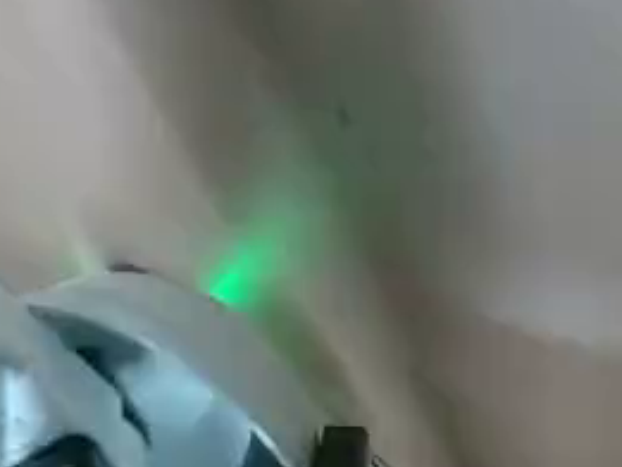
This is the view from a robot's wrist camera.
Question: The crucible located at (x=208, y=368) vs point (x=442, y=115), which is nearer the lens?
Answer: crucible located at (x=208, y=368)

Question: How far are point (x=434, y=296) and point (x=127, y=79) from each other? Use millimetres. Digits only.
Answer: 274

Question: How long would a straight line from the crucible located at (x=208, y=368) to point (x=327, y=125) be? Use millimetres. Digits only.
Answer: 423

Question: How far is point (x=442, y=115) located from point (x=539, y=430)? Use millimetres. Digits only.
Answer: 312

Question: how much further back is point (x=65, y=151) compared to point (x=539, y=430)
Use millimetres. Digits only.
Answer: 120

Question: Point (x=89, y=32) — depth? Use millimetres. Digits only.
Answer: 663

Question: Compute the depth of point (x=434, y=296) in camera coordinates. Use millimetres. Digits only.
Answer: 659

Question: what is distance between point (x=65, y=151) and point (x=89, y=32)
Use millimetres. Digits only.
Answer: 193

